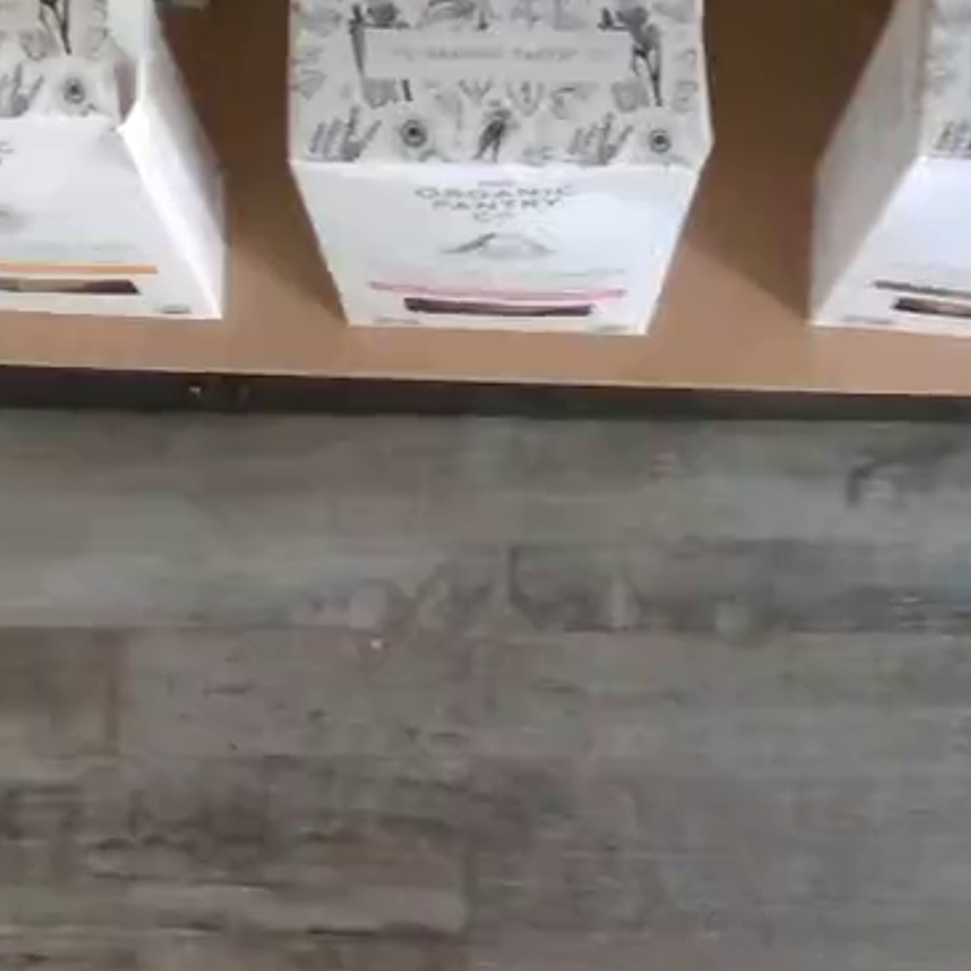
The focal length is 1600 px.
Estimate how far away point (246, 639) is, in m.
0.685
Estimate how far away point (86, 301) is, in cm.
61.4
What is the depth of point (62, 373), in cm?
64.9
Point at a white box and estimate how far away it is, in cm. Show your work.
Pixel: (498, 118)
Endpoints: (291, 138), (708, 150)
Apparent size = √((708 − 291)² + (150 − 138)²) = 417 px
True size ≈ 12.0 cm
Distance from the camera = focal length × true size / apparent size = 1600 × 12.0 / 417 = 46.0 cm
